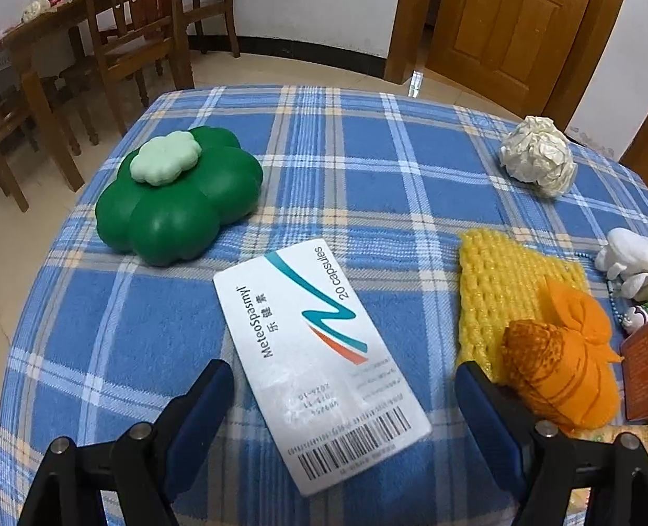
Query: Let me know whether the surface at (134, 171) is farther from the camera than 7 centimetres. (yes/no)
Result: yes
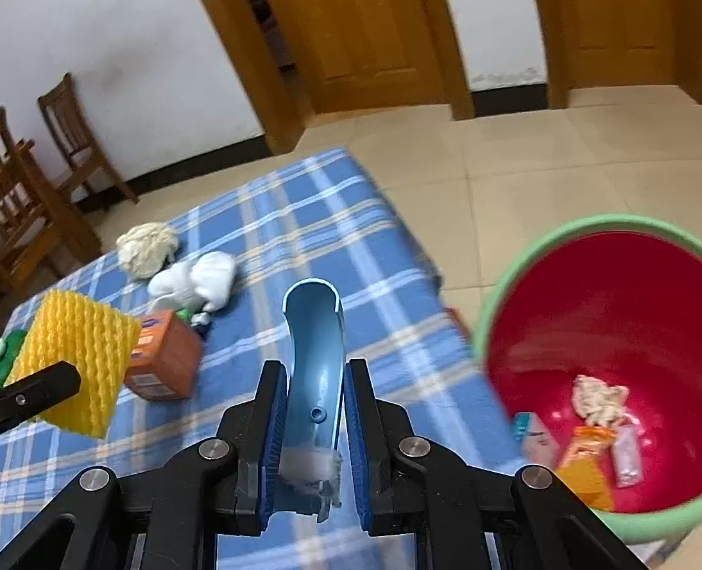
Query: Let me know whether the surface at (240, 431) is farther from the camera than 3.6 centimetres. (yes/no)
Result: yes
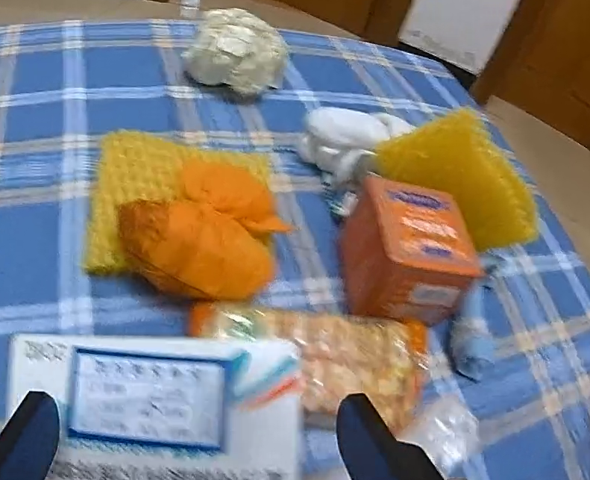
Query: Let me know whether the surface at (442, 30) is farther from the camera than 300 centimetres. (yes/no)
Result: no
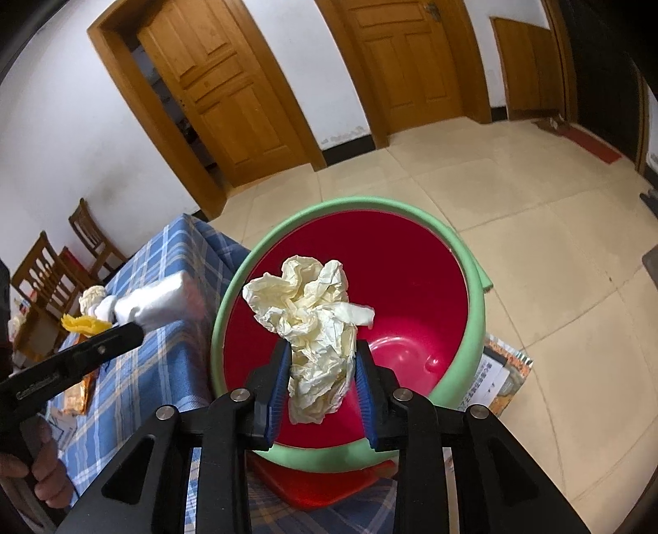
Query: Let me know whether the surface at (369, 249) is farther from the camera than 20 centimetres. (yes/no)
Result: yes
